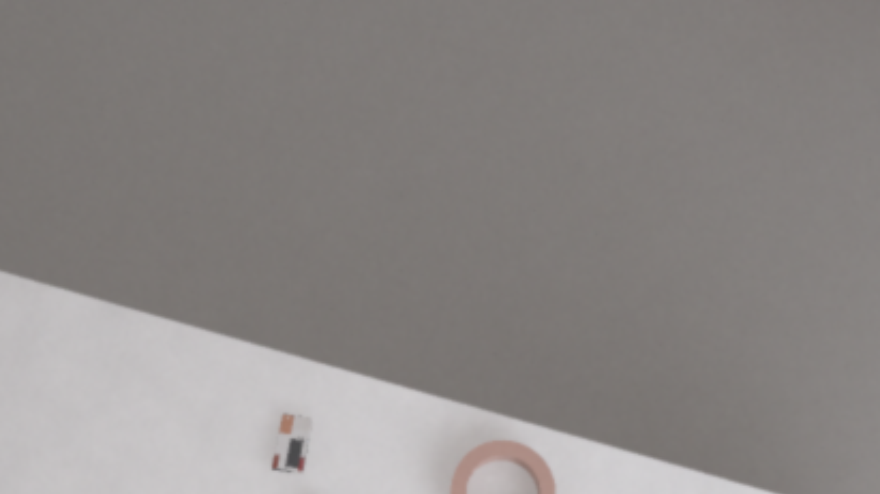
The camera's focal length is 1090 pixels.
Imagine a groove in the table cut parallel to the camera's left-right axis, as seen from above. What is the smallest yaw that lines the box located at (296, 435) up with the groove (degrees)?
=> 82
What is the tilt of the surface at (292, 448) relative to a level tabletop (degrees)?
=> 1
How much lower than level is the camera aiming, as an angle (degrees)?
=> 65
